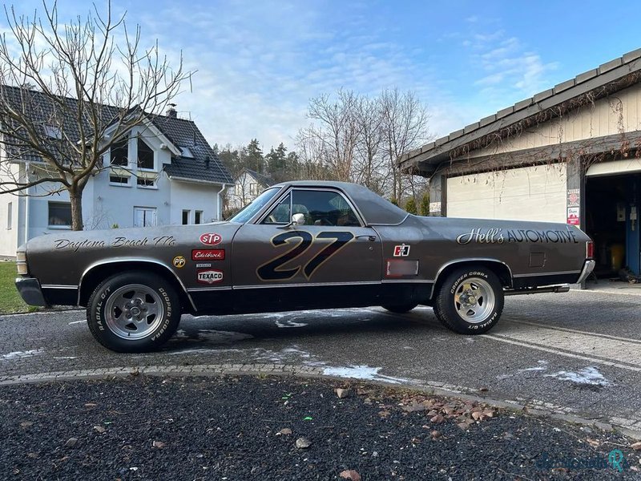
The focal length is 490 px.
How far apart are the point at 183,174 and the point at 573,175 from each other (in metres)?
19.4

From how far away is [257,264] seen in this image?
499 centimetres

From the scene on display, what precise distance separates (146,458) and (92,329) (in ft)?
8.26

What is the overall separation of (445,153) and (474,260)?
668 cm

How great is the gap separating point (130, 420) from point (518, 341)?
13.9 ft

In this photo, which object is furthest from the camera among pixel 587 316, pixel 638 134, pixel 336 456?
pixel 638 134

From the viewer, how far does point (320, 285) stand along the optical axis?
5195 mm

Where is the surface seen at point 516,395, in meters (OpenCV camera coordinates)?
(1.47, 1.16, 3.64)

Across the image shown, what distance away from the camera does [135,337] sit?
482cm

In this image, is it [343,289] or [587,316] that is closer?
[343,289]

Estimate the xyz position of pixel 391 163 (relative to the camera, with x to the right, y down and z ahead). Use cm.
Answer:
(414, -451, 2834)

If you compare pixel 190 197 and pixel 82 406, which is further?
pixel 190 197

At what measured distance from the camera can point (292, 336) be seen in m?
5.77

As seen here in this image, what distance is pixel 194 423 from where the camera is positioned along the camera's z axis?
9.90 ft

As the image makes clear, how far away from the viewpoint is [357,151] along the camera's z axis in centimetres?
2708

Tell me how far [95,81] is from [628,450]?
12184 mm

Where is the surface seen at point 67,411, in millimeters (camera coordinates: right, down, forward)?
(-1677, 1135, 3221)

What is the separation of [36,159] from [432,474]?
815 inches

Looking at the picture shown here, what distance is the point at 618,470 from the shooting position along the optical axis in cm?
251

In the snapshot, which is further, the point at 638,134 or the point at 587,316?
the point at 638,134

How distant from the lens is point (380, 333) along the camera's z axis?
5.97m

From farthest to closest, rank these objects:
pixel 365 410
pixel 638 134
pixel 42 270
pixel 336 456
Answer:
pixel 638 134, pixel 42 270, pixel 365 410, pixel 336 456

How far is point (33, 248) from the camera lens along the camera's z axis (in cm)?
466
